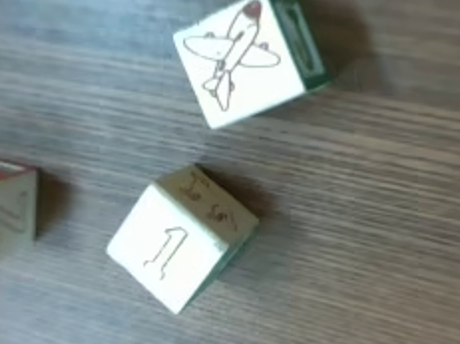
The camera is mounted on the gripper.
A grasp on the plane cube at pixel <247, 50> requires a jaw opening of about 1.5 in.
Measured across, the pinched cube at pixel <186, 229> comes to 1.3 in.
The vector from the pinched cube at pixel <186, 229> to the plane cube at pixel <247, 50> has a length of 2.3 in.
